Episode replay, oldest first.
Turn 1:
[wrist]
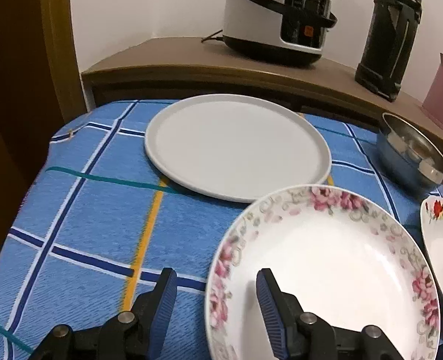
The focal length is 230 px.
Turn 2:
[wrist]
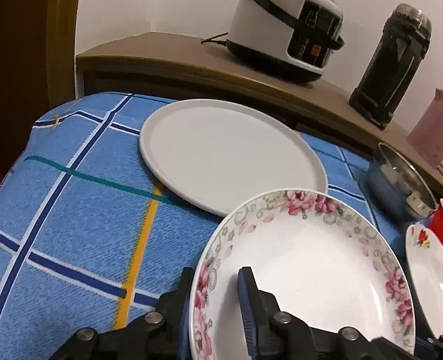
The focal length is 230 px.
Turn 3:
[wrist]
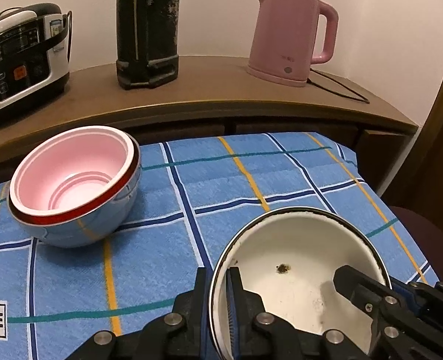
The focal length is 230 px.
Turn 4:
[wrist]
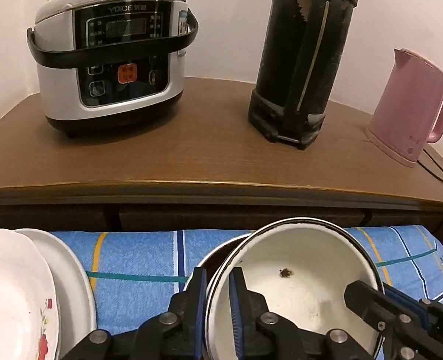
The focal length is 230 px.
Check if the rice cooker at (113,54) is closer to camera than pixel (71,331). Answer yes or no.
No.
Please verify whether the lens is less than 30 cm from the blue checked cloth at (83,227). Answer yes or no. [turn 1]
Yes.
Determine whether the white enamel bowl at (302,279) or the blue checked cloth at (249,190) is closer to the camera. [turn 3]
The white enamel bowl.
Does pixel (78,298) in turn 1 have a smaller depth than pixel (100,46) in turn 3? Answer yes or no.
Yes.
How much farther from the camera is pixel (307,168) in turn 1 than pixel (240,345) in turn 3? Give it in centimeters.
15.8 cm.
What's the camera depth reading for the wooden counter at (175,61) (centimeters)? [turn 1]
33.2 cm.
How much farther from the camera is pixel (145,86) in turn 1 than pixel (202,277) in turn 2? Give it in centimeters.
24.4 cm.
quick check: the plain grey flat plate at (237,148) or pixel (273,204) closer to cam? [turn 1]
Pixel (273,204).
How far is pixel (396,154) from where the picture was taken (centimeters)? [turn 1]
20.6 cm.
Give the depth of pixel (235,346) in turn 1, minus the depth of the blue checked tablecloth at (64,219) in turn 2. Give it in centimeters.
-3.4 cm.
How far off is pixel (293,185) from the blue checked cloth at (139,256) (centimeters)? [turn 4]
16.6 cm.
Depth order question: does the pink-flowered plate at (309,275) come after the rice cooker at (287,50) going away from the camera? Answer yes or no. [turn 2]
No.
